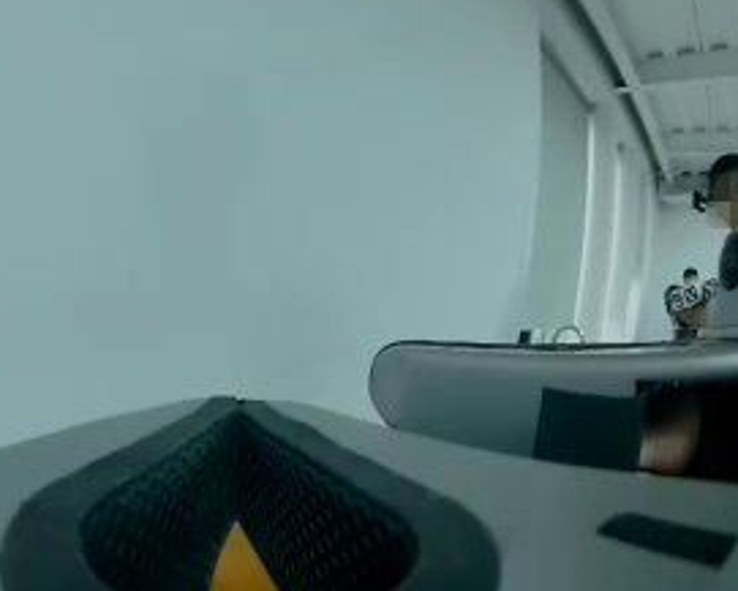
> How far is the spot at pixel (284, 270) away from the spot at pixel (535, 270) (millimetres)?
1666 mm.
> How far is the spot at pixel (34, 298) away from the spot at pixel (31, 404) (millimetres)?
164 mm.
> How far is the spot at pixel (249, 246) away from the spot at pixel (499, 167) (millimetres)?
1023 mm.
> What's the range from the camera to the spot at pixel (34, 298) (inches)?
17.7 in.
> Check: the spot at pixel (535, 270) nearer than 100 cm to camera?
No.
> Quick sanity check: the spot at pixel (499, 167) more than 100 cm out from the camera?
Yes.
